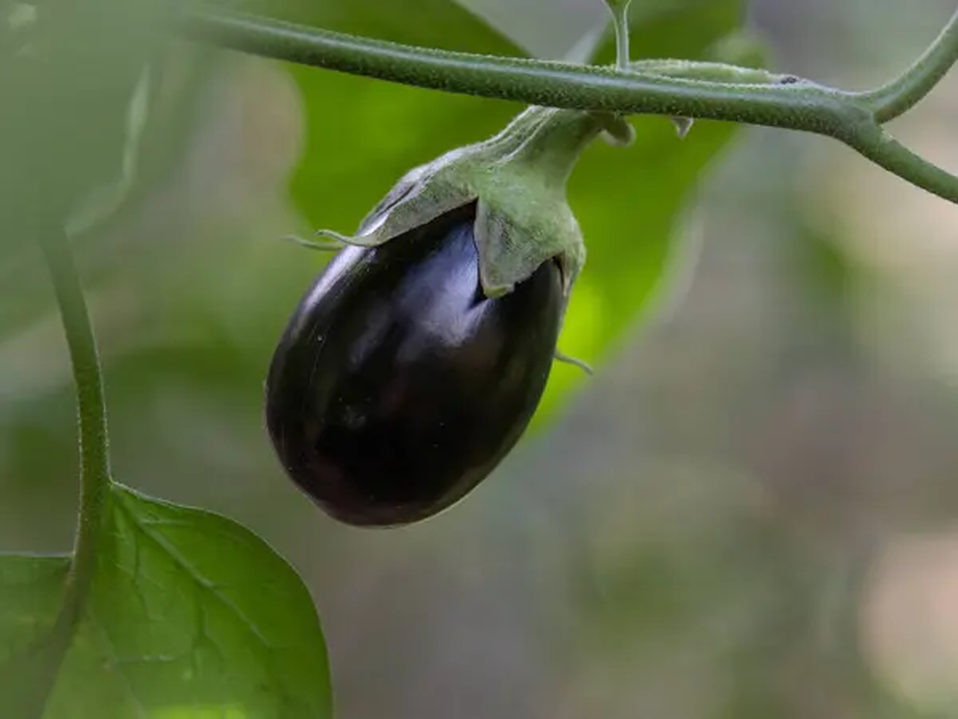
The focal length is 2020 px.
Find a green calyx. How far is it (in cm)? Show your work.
Pixel: (502, 197)
Endpoints: (326, 235), (629, 139)
Size in pixels = sqrt((629 - 326)^2 + (235 - 139)^2) = 318 px
Physical size ≈ 9.5 cm
Distance from the camera = focal length * physical size / size in pixels = 2020 * 9.5 / 318 = 60.3 cm
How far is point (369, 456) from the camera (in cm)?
58.3
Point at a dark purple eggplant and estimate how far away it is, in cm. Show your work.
Pixel: (409, 374)
Endpoints: (307, 492), (546, 262)
Size in pixels = sqrt((546 - 307)^2 + (492 - 262)^2) = 332 px
Physical size ≈ 9.6 cm
Distance from the camera = focal length * physical size / size in pixels = 2020 * 9.6 / 332 = 58.4 cm
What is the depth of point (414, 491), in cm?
58.3
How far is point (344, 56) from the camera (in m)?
0.493
